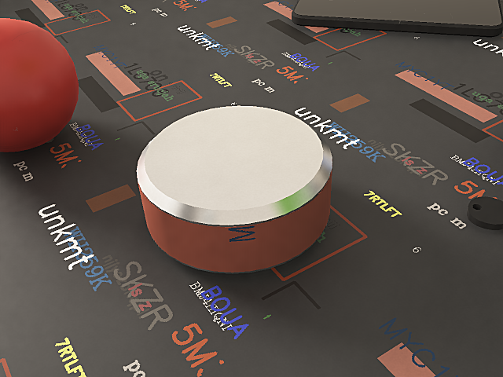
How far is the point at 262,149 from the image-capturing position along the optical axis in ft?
0.820

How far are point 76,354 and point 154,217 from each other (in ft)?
0.197

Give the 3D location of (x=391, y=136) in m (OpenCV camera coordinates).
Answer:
(0.077, -0.029, 0.315)

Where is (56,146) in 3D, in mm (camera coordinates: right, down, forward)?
(-109, -23, 322)

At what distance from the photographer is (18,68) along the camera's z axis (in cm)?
27.8

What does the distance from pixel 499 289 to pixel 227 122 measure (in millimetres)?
136

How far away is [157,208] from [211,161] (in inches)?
1.25

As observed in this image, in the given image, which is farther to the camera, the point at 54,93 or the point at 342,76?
the point at 342,76

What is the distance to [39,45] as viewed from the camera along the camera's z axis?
0.290 metres

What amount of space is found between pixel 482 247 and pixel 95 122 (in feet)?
0.729

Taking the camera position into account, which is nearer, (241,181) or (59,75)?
(241,181)

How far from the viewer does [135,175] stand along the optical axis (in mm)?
298

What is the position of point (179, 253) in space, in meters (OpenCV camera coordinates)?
(-0.030, 0.027, 0.238)

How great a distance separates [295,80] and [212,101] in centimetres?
5.7

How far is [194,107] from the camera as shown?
349 millimetres

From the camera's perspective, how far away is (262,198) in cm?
22.4

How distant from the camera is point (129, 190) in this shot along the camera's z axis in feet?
0.947

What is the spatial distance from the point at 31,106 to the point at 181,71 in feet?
0.409

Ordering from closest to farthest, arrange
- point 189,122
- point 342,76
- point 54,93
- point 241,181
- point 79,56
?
point 241,181
point 189,122
point 54,93
point 342,76
point 79,56

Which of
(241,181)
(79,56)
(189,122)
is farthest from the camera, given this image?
(79,56)

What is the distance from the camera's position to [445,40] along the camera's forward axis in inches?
15.91

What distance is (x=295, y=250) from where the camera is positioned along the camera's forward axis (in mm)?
239
